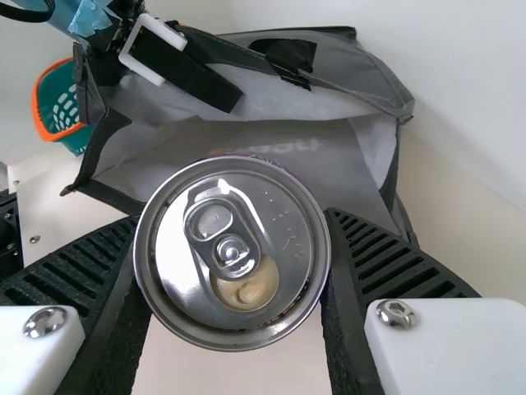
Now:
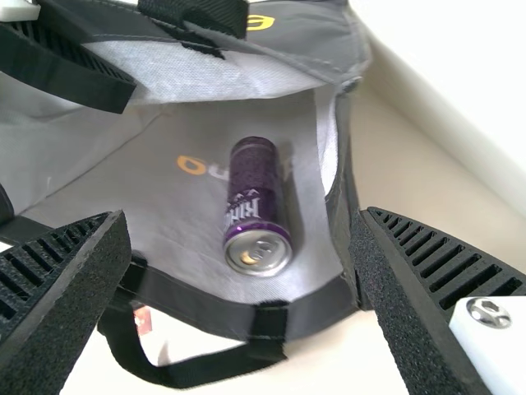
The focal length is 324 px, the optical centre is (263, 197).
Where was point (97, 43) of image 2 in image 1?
[217, 64]
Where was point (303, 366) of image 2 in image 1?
hidden
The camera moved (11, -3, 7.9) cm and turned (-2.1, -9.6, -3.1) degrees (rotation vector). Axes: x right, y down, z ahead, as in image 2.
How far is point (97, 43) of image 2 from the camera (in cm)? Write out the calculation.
Match in image 1: (217, 64)
Lens distortion: small
With the camera's turn undone = (217, 64) rotated by (2.1, 9.6, 3.1) degrees = (279, 50)
Parallax in x = 279 - 97 = 182 px
Pixels from centre = 279 - 263 = 16 px
Depth = (focal length * move right - pixels from centre * move ahead) / parallax = (324 * 11 - 16 * 7.9) / 182 = (3564 - 126.4) / 182 = 3437.6 / 182 = 18.9 cm
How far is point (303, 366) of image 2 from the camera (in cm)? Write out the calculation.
Match in image 1: hidden, so can't triangulate
Depth by eye ≈ 27.5 cm
